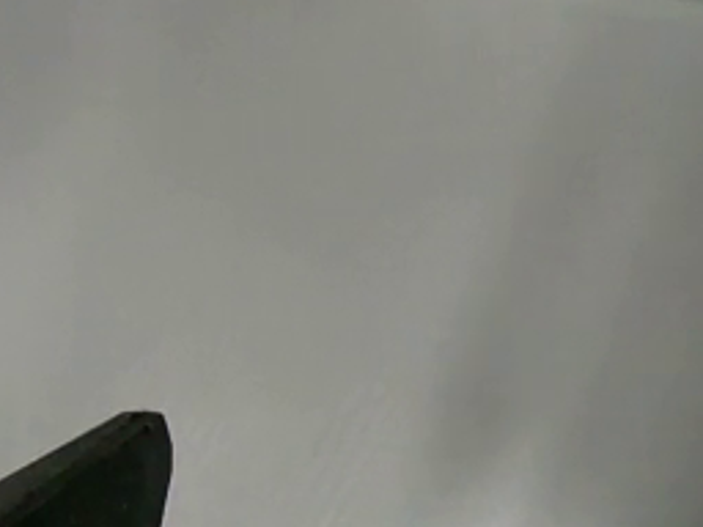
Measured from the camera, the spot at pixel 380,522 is 36 cm away.
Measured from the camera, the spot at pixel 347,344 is 37 cm away.
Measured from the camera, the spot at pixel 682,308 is 34 cm away.
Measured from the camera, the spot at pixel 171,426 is 38 cm away.
